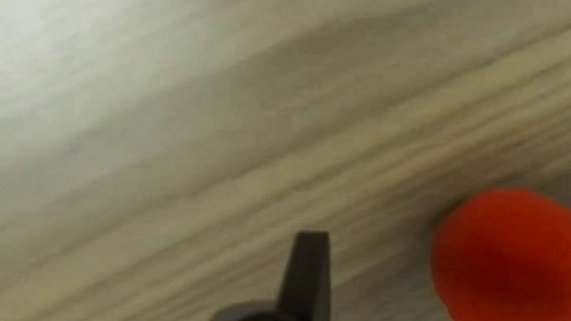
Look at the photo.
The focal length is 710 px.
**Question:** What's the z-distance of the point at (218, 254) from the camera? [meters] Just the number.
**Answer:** 0.218

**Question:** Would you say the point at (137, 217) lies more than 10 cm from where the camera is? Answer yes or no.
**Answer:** yes

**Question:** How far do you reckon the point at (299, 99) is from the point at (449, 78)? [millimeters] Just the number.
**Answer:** 43

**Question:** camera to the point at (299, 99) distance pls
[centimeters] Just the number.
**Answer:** 20.4

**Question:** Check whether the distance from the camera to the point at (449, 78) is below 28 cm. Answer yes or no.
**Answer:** yes

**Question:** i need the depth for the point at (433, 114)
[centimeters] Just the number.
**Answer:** 20.1

